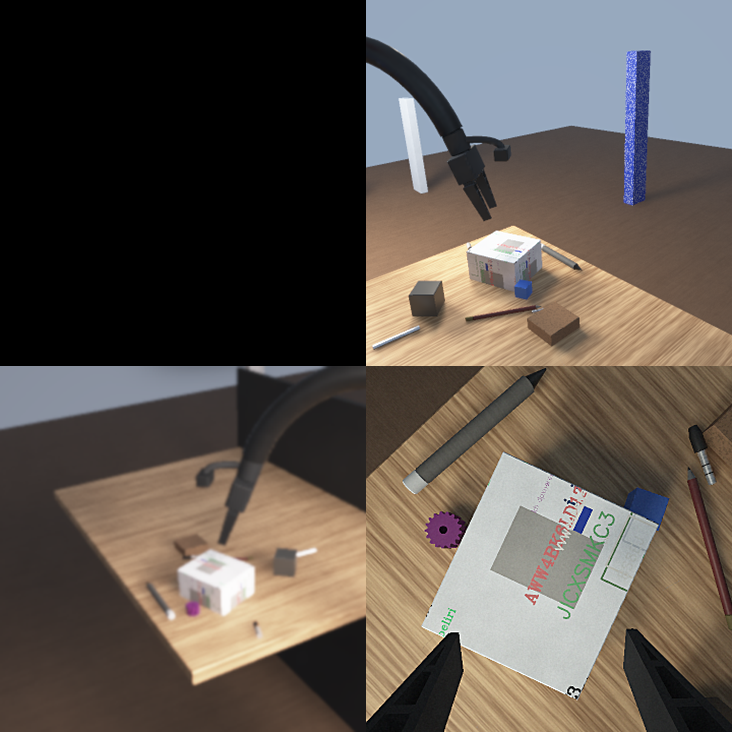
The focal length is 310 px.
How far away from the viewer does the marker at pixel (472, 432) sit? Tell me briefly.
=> 24.4 centimeters, roughly.
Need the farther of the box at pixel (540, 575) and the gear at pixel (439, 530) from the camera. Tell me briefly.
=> The more distant is the gear.
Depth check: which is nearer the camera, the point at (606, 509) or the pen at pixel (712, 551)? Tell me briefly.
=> The point at (606, 509) is closer to the camera.
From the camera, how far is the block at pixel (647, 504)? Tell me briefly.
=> Its depth is about 23.5 centimeters.
